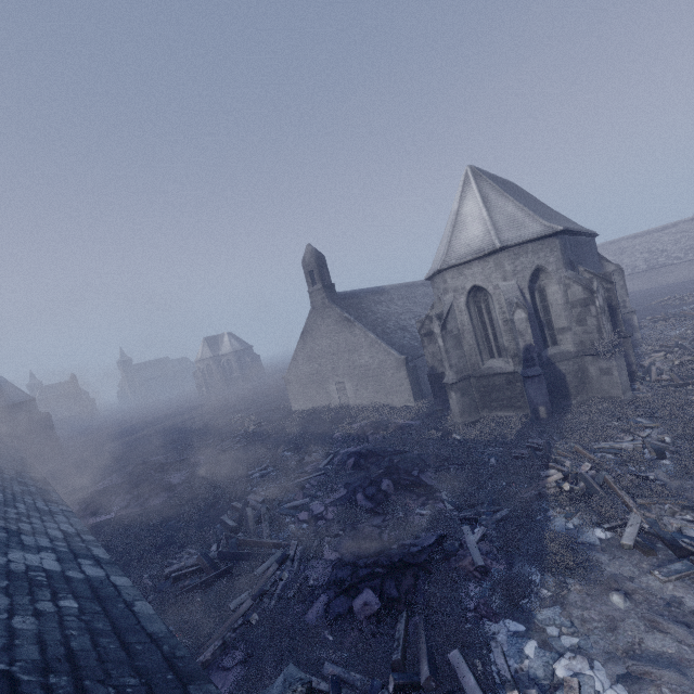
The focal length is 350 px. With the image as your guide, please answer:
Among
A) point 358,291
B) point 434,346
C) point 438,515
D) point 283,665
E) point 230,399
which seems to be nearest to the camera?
point 283,665

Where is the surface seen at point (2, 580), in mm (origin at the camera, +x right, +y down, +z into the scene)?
(-4314, 2928, 4348)

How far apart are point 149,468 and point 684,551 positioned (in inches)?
960

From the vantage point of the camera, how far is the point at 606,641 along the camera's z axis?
5625 millimetres

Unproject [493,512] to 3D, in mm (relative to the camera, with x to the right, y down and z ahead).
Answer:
(4003, 4505, 9453)

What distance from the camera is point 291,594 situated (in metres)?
7.95

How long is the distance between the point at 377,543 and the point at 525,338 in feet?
31.5

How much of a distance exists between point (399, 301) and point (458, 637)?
27.2 meters

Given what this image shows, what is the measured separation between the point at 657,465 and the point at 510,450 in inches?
152

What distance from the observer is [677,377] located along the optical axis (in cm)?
1442

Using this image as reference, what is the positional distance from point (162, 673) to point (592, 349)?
661 inches

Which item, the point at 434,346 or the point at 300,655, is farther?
the point at 434,346

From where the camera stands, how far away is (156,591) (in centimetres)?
978

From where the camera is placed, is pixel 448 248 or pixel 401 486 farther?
pixel 448 248

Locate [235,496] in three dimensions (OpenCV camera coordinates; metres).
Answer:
(-4.98, 6.69, 15.56)

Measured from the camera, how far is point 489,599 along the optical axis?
6.89m

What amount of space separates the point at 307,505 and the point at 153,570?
5082 mm

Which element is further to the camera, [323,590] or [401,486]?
[401,486]

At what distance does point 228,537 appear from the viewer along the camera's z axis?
11523 millimetres

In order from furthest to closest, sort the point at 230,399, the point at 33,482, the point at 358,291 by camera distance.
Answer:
the point at 230,399, the point at 358,291, the point at 33,482

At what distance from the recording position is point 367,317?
26.8 meters

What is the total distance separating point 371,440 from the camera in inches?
674

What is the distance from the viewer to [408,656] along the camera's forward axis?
6.02m
